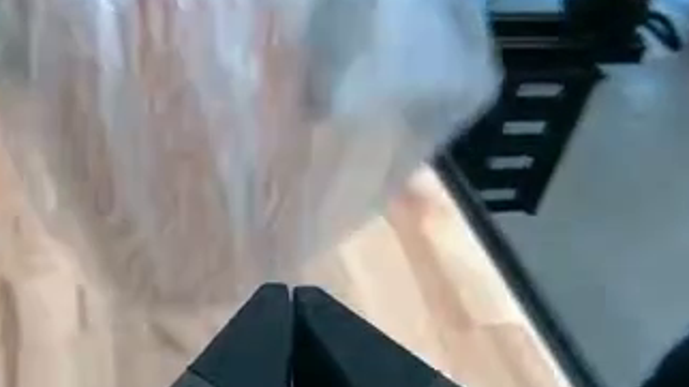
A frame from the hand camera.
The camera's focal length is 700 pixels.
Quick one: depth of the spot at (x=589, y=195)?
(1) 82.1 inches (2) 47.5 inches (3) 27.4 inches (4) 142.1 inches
1

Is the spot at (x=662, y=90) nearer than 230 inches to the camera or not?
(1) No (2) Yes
2

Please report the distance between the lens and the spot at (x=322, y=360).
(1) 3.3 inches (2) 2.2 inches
1

